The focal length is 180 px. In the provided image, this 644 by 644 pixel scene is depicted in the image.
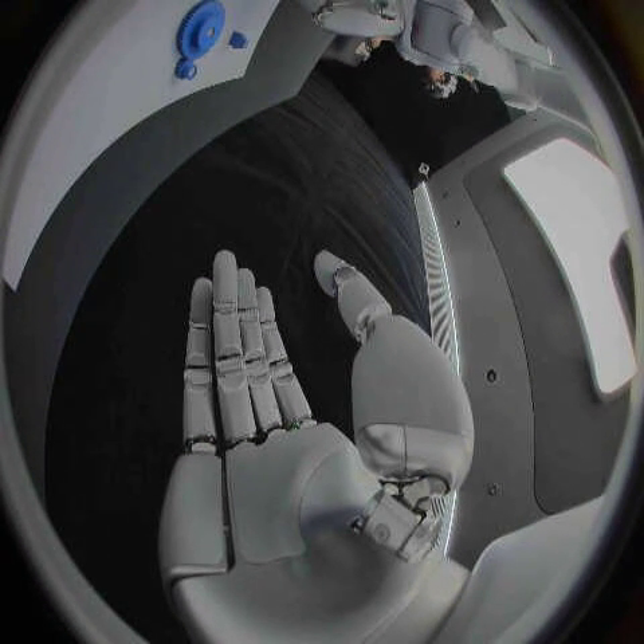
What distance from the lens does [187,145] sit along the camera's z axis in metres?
0.20
